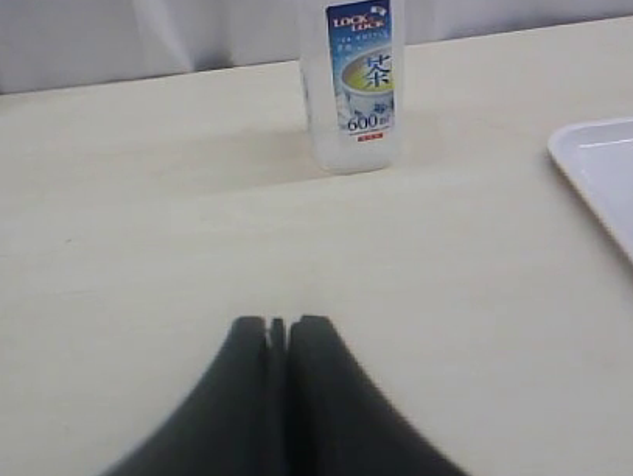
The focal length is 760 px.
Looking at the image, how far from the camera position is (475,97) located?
58.4 centimetres

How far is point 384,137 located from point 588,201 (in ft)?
0.426

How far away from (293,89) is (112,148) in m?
0.155

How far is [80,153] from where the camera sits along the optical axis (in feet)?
1.852

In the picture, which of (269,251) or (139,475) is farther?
(269,251)

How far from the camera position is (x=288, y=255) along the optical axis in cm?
44.4

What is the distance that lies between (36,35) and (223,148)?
0.211 m

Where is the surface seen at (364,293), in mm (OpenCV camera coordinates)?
(26, 29, 411)

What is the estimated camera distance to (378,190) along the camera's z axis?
1.613 ft

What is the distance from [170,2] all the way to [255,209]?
0.243m

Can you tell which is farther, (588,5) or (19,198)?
(588,5)

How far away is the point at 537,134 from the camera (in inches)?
20.91

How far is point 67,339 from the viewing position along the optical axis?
400 millimetres

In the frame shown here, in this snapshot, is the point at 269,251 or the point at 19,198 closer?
the point at 269,251

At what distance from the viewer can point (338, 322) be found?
1.293ft

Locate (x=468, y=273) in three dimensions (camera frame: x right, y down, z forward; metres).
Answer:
(0.082, 0.019, 0.418)

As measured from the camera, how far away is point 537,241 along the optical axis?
435 mm

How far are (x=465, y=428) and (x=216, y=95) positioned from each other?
1.246 feet

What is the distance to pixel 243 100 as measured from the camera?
2.016 ft

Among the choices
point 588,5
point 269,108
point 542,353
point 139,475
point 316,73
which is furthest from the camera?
point 588,5

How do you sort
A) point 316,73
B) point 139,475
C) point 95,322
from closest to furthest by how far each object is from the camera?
point 139,475 < point 95,322 < point 316,73

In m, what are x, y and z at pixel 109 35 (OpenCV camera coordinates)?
(-0.174, -0.171, 0.635)

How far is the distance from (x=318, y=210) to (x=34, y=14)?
1.046ft
